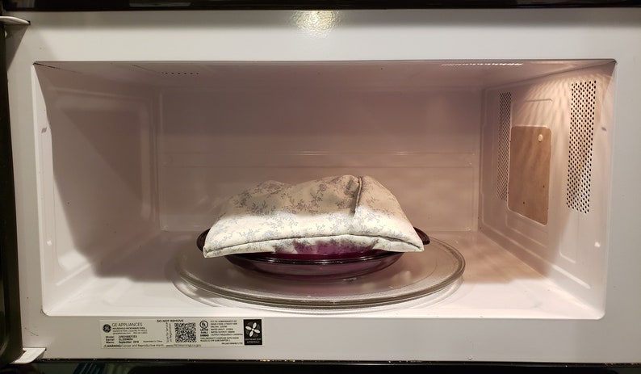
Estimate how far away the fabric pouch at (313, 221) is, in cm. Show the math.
Edges: (202, 251), (424, 244)
True size ≈ 33.3 cm
Size in the image = √((424 - 202)² + (251 - 244)²) = 222 px
Focal length ≈ 510 px
Depth = focal length × true size / size in the image = 510 × 33.3 / 222 = 76.5 cm
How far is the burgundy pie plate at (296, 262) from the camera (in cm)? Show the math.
Edges: (196, 239), (393, 263)
True size ≈ 30.9 cm
Size in the image = √((393 - 196)² + (263 - 239)²) = 198 px
Depth = focal length × true size / size in the image = 510 × 30.9 / 198 = 79.6 cm
